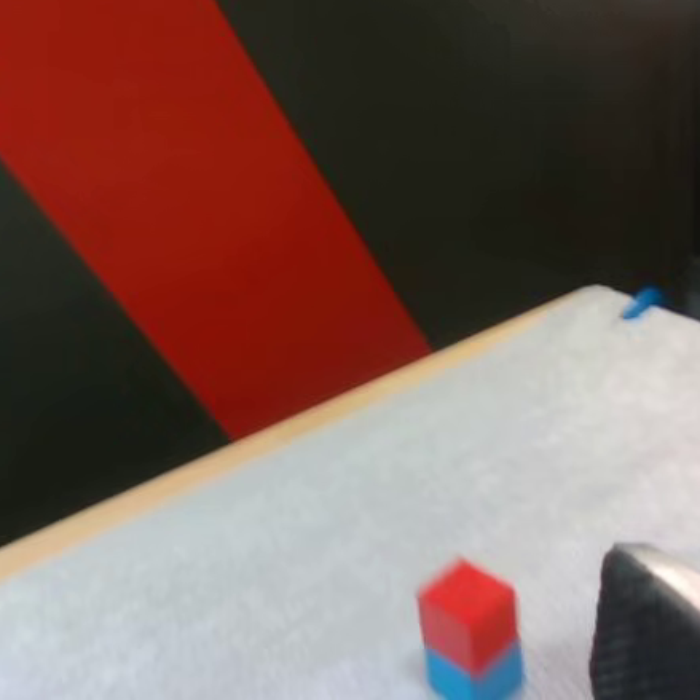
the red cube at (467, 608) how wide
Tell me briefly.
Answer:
Width-wise, the red cube at (467, 608) comes in at 2.2in.
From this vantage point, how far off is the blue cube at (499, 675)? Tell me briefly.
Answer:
From the lens, the blue cube at (499, 675) is about 21.6in away.
